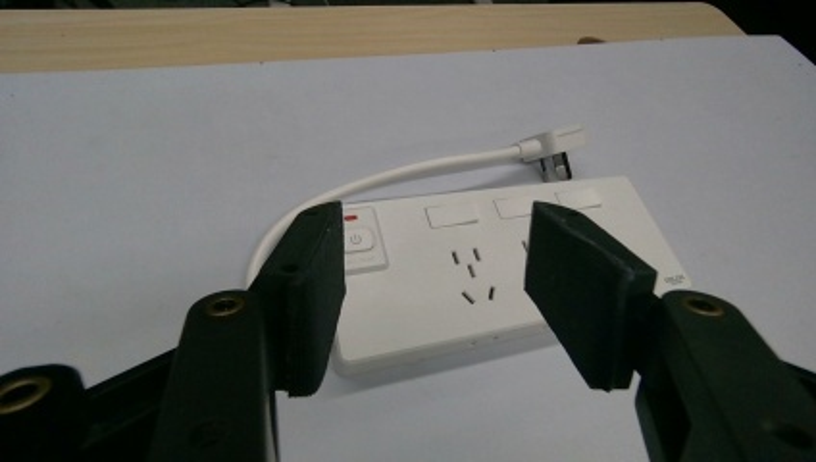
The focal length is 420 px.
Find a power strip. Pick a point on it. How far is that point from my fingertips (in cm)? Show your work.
Where the fingertips would meet: at (445, 238), depth ~ 11.2 cm
Power strip: at (437, 303), depth ~ 21.2 cm
Ahead = object depth - fingertip depth = 21.2 - 11.2 = 10.0 cm
Right of the fingertips ~ 0.5 cm
Down from the fingertips ~ 3.4 cm
Straight-line distance = sqrt(ahead**2 + right**2 + down**2) = sqrt(10.0**2 + 0.5**2 + 3.4**2) = 10.6 cm
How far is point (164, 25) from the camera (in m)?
0.346
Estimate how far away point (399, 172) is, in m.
0.251
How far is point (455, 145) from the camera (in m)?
0.304
